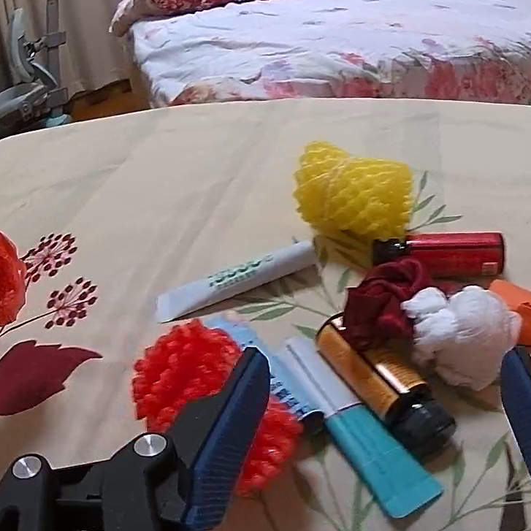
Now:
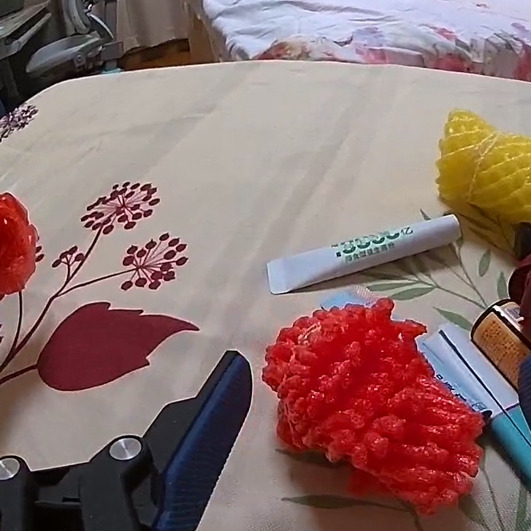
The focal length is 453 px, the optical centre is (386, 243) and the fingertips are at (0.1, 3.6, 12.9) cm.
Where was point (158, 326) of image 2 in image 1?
[73, 357]
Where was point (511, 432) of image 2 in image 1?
[344, 430]
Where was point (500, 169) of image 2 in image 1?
[347, 193]
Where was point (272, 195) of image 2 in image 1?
[167, 234]
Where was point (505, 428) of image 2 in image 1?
[338, 427]
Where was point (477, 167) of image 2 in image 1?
[328, 194]
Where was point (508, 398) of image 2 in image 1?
[345, 400]
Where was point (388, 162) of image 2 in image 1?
[268, 195]
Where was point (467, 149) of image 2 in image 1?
[319, 178]
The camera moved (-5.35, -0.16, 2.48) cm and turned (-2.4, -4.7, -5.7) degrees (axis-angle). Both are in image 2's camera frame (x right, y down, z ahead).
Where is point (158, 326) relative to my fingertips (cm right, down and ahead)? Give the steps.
In image 1: (73, 357)
Lens distortion: too large to triangulate
Estimated depth ≈ 18.6 cm
Right of the camera ≈ -10.4 cm
Down from the camera ≈ 3.8 cm
Offset = (right, down, depth) − fingertips = (-10.4, 3.8, 18.6) − (0.1, 3.6, 12.9) = (-10.5, 0.2, 5.7) cm
Between the fingers? no
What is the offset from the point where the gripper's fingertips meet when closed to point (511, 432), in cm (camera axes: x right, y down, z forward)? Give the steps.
In image 1: (344, 430)
Lens distortion: too large to triangulate
Estimated depth ≈ 14.5 cm
Right of the camera ≈ 4.4 cm
Down from the camera ≈ 6.6 cm
Offset = (right, down, depth) − fingertips = (4.4, 6.6, 14.5) − (0.1, 3.6, 12.9) = (4.3, 3.0, 1.6) cm
Between the fingers? no
